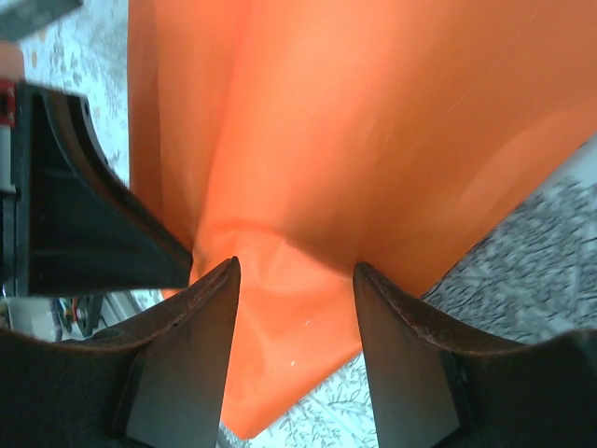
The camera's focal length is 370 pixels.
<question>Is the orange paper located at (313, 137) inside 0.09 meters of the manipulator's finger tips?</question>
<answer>yes</answer>
